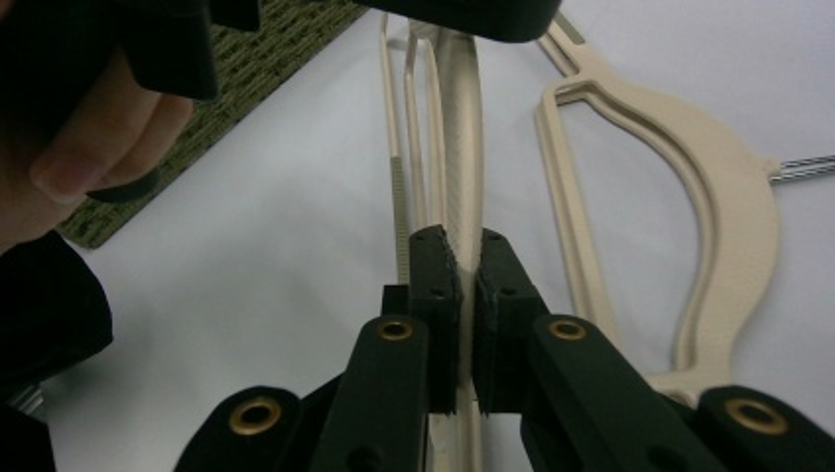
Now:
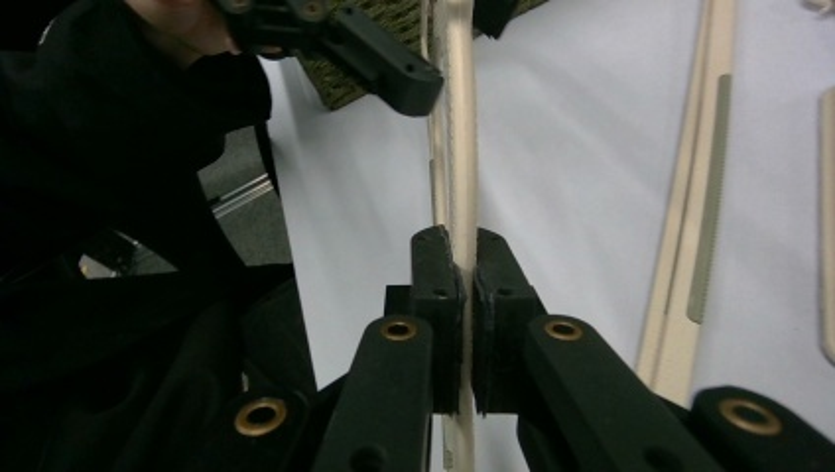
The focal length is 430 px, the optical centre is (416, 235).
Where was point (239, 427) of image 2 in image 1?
on the gripper
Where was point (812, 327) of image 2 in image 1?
hidden
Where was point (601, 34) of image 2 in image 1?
[348, 93]
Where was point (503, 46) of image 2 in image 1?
[261, 128]
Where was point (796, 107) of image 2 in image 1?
[520, 126]
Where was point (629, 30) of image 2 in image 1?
[372, 83]
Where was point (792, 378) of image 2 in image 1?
hidden
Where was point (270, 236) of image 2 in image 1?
hidden
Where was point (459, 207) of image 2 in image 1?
moved
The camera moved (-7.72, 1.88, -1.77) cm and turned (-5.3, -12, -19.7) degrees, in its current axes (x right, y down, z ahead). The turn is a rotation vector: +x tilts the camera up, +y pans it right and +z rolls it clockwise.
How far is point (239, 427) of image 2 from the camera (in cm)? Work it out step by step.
Same point in image 1: it moves with the camera, so can't triangulate
Depth by eye ≈ 5.3 cm
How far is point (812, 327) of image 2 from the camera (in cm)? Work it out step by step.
Same point in image 1: hidden, so can't triangulate
Depth by eye ≈ 16.2 cm
